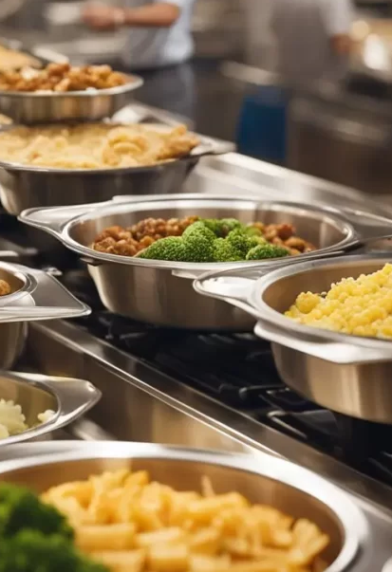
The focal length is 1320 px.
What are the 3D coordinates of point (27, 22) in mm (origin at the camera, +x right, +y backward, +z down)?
(-1165, -9029, -1819)

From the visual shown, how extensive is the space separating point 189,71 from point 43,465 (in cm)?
458

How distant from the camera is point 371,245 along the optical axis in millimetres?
2444

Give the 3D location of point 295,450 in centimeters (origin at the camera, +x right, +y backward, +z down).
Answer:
(13, -180, 22)

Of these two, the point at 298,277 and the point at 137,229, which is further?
the point at 137,229

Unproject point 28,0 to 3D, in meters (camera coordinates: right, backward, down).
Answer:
(-1.15, -9.00, -1.96)

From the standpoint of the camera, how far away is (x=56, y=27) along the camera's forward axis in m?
9.02

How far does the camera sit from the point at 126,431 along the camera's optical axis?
6.79ft

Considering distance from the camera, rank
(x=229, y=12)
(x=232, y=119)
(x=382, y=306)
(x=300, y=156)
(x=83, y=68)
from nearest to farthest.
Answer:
(x=382, y=306) → (x=83, y=68) → (x=232, y=119) → (x=300, y=156) → (x=229, y=12)

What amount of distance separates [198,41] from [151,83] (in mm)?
4274

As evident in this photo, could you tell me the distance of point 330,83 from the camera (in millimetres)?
7993

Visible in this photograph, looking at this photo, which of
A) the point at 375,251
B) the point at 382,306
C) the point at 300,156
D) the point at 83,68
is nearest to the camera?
the point at 382,306

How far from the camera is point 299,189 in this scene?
328cm

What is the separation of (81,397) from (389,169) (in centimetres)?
468

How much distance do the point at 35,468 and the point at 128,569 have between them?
0.80ft

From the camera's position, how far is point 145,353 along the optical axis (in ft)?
7.35

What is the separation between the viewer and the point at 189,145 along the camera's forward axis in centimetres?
305

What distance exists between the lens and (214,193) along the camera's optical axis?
2.91 m

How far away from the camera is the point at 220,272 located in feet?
6.58

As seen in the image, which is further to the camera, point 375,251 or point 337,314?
point 375,251

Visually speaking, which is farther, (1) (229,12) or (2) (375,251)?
(1) (229,12)

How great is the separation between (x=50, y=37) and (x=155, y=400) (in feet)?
23.6

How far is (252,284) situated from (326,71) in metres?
6.24
